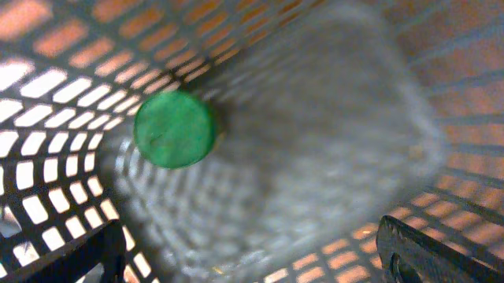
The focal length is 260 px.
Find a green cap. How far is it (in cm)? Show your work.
Location: (176, 126)
Endpoints: (133, 130), (216, 130)
Span in the image = 216 - 133 = 83 px
True span ≈ 6.9 cm
Depth = focal length · true span / span in the image = 260 · 6.9 / 83 = 21.6 cm
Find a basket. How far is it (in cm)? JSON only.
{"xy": [97, 53], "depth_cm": 16.3}
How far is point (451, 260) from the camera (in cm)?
6.3
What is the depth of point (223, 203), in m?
0.302
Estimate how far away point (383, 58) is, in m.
0.281
